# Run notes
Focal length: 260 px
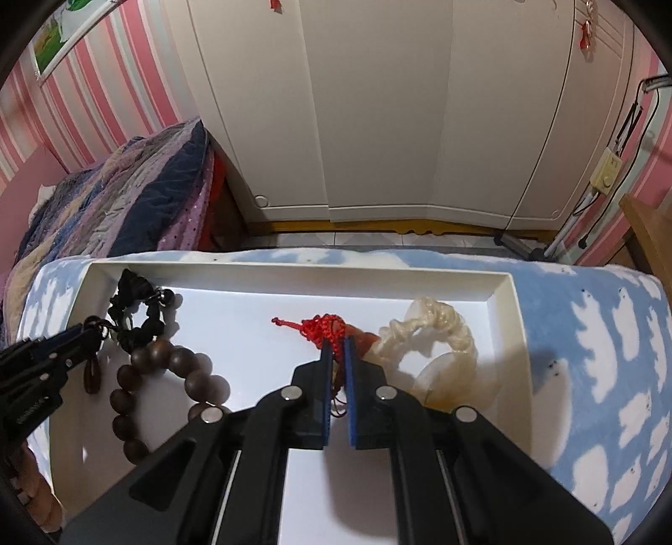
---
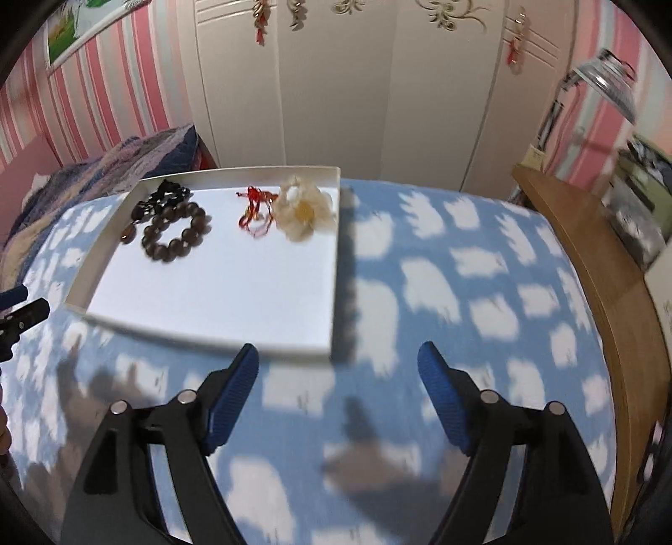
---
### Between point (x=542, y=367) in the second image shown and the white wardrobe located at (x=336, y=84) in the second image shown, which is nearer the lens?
point (x=542, y=367) in the second image shown

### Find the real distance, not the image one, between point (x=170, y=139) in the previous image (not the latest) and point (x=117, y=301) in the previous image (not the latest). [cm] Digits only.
111

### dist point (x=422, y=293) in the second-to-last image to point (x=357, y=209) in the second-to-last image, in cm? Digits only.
92

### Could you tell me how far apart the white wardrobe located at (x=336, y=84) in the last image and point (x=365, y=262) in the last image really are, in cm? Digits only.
83

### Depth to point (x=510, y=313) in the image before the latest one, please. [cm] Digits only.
12

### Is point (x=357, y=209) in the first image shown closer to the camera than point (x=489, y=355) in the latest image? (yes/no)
no

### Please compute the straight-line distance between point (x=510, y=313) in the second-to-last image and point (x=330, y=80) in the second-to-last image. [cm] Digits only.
75

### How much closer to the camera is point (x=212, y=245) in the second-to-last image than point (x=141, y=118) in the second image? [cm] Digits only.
34

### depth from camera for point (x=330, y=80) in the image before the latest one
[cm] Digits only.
58

